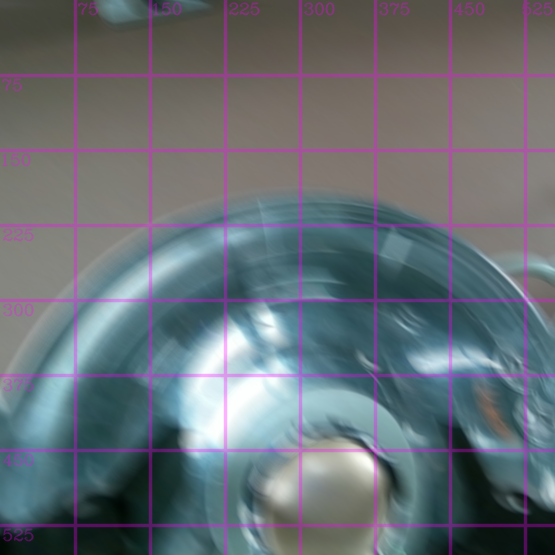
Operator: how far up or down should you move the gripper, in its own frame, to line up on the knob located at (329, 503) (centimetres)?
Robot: down: 0.7 centimeters
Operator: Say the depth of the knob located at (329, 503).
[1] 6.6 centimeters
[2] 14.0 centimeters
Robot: 2
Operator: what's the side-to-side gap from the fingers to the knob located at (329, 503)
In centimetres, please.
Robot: right: 0.6 centimeters
